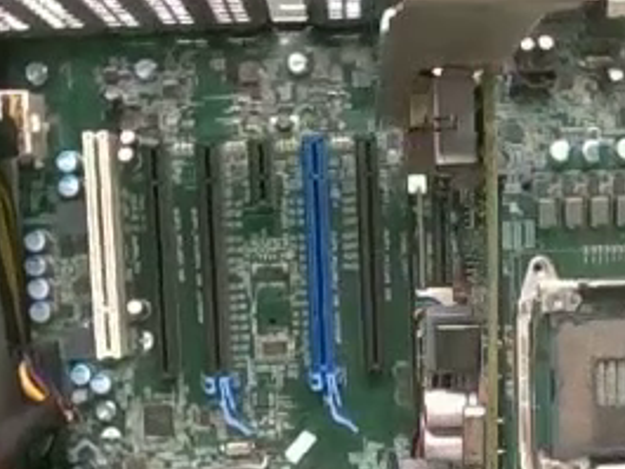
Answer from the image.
Estimate depth: pixel x=357, y=371. Use a full sentence.

Relative to the camera, pixel x=357, y=371 sits at a depth of 37 centimeters.

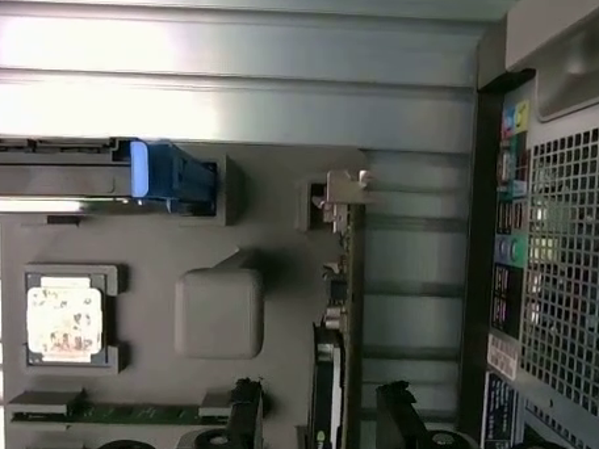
Estimate depth: pixel x=129, y=359. Use a full sentence.

Relative to the camera, pixel x=129, y=359 sits at a depth of 31 centimeters.

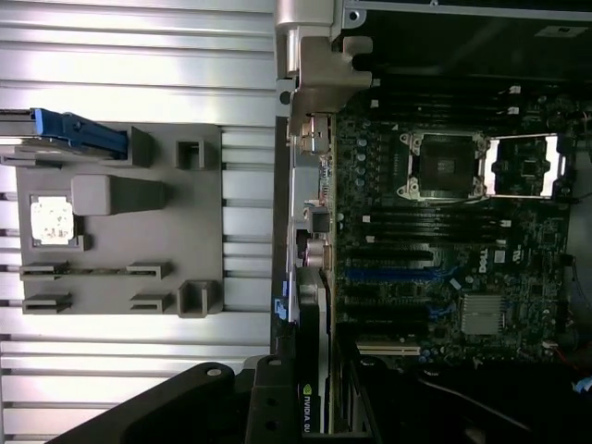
Estimate depth: pixel x=106, y=400. Use a full sentence.

Relative to the camera, pixel x=106, y=400 sits at a depth of 42 centimeters.

